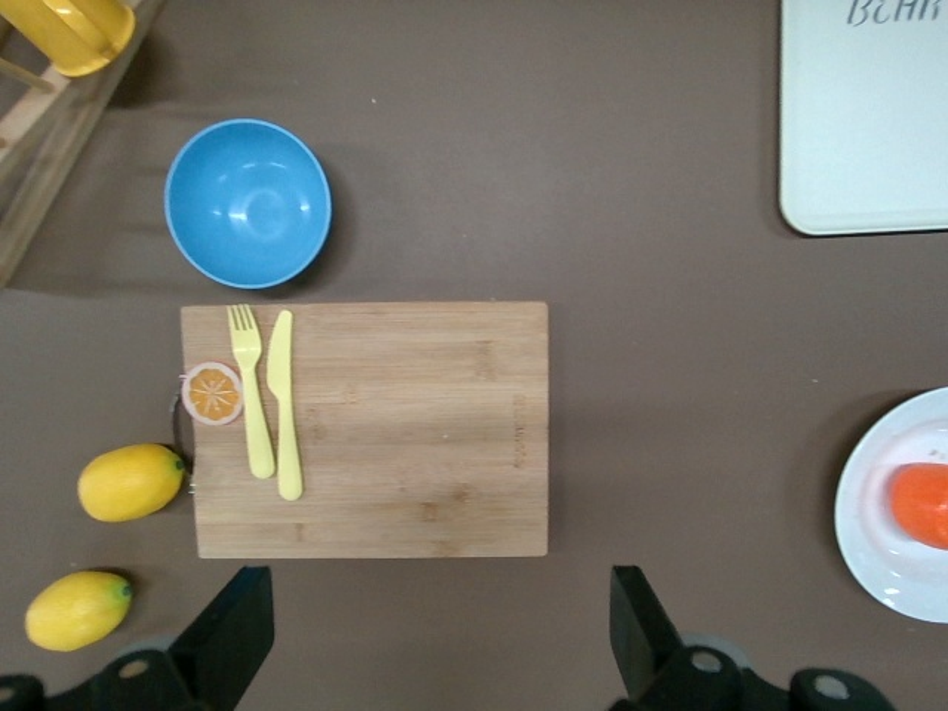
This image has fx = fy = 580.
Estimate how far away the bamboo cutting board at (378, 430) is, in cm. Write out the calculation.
Real span ≈ 32.4 cm
Edge pixels: (194, 430), (547, 430)
Span in pixels = 547 - 194 = 353 px
Distance from the camera = focal length * real span / span in pixels = 580 * 32.4 / 353 = 53.2 cm
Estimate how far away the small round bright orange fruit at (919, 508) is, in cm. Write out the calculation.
Real span ≈ 6.8 cm
Edge pixels: (919, 464), (919, 541)
Span in pixels = 541 - 464 = 77 px
Distance from the camera = focal length * real span / span in pixels = 580 * 6.8 / 77 = 51.2 cm
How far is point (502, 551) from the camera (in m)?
0.539
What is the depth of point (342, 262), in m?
0.521
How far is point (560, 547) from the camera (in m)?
0.551
